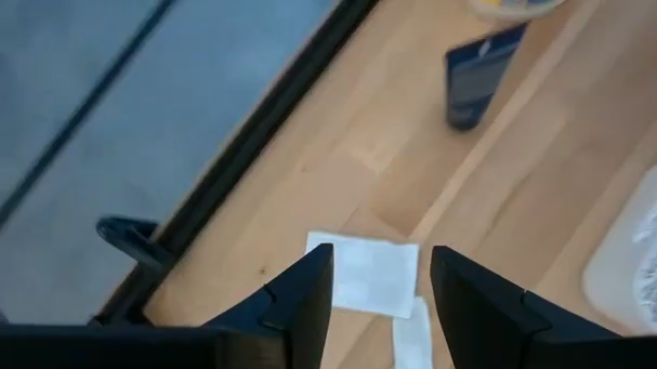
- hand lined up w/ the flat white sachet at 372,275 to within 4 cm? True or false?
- false
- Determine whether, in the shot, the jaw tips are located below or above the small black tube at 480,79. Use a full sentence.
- In the shot, the jaw tips are below the small black tube at 480,79.
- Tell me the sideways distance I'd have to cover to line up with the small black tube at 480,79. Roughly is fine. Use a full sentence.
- For the fingers to line up with the small black tube at 480,79, the hand should shift 7 cm right.
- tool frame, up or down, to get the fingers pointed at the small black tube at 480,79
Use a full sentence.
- To aim directly at the small black tube at 480,79, the end effector must shift, in its own frame, up.
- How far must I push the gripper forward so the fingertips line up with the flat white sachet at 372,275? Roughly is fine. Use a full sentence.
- The approach-axis offset between the TCP and the flat white sachet at 372,275 is 14 cm.
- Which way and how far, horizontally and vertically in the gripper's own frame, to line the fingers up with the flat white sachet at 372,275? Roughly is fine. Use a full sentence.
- The sideways and vertical offset from the gripper's axis to the flat white sachet at 372,275 is 1 cm right and 9 cm down.
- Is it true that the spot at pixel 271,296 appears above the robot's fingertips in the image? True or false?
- False.
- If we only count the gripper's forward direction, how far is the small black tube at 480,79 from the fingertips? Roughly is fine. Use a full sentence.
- Along the tool axis, the small black tube at 480,79 sits beyond the tool tip by 13 cm.
